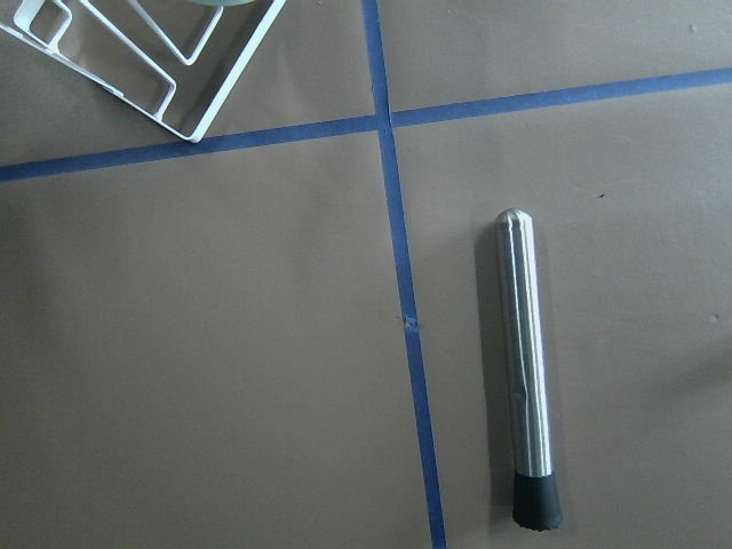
depth at point (536, 78) (cm):
34.3
point (565, 161) z-depth (cm):
34.8
distance from point (536, 78) to point (694, 323) (cm):
19.5
real distance point (587, 42) to point (405, 406) (cm):
26.6
camera range to point (587, 42) (cm):
34.2
camera-to-point (405, 406) distance (cm):
36.0
3D distance between point (533, 249) and point (565, 161) (cm):
6.1
